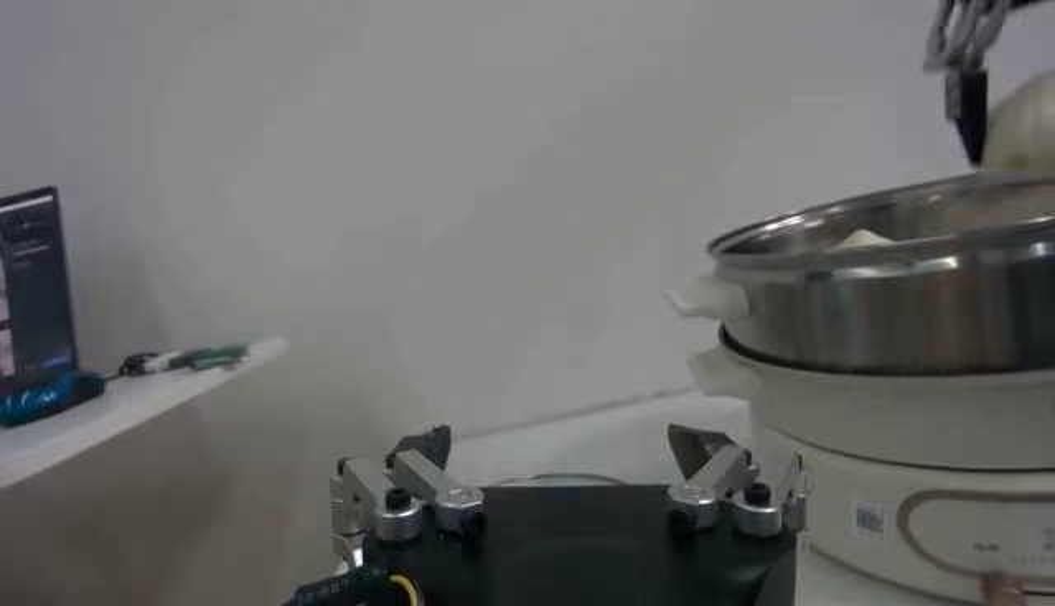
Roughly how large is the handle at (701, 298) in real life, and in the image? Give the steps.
True span ≈ 5.5 cm
Edges: (668, 298), (745, 298)
Span in pixels = 745 − 668 = 77 px
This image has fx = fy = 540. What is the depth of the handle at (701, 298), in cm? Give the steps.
Depth = focal length × true span / span in pixels = 540 × 5.5 / 77 = 38.6 cm
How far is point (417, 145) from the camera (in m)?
0.708
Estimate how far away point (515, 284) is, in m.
0.731
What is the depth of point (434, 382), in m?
0.768
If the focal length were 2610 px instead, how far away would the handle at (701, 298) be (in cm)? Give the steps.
Depth = focal length × true span / span in pixels = 2610 × 5.5 / 77 = 186.4 cm
